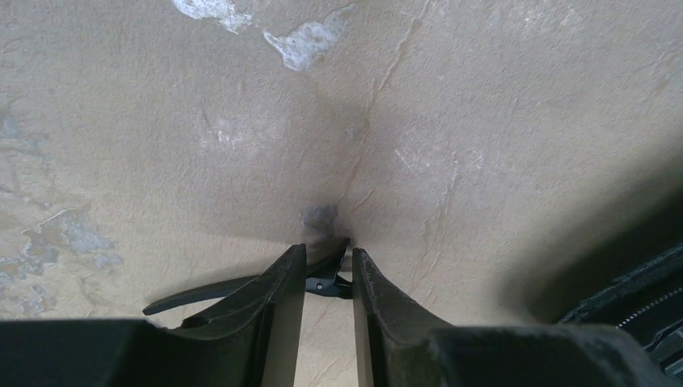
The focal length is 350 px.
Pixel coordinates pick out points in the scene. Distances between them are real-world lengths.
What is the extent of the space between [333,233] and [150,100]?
0.287 feet

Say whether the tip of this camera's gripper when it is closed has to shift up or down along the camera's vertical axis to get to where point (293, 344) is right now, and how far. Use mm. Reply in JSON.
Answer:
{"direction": "down", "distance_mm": 26}

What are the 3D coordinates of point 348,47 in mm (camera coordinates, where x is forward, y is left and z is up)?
(114, 0, 49)

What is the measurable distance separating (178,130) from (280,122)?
3.9 centimetres

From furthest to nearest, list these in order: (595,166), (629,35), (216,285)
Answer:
(216,285) → (595,166) → (629,35)

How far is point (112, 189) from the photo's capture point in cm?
14.4

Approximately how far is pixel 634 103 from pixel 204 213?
0.170 meters

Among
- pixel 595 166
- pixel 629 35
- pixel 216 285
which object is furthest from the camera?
pixel 216 285

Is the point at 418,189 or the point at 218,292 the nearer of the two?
the point at 418,189

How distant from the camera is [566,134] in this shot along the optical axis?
0.128 m

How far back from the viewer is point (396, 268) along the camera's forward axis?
0.162 metres

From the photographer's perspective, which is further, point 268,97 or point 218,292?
point 218,292

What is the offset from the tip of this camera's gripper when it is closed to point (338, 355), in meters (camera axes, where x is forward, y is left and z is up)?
(0.048, -0.003, -0.066)

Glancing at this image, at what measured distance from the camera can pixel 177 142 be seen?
0.434ft

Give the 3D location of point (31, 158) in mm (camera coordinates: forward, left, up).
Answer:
(137, 126, 15)

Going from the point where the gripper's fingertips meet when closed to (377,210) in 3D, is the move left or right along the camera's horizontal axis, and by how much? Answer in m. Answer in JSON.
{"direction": "right", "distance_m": 0.021}

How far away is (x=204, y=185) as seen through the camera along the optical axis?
0.142 meters

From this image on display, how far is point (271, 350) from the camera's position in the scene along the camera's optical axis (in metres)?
0.081

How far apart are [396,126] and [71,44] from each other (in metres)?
0.115

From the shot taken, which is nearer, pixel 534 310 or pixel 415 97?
pixel 415 97

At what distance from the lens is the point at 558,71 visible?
0.117m

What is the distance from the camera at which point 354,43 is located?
0.114 metres

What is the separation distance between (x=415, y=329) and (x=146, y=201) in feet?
0.424

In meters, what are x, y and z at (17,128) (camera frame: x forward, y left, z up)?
(0.131, 0.126, 0.026)

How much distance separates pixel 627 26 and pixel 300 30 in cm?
10.4

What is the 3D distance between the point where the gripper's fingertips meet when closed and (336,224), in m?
0.013

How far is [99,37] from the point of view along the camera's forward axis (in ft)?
0.374
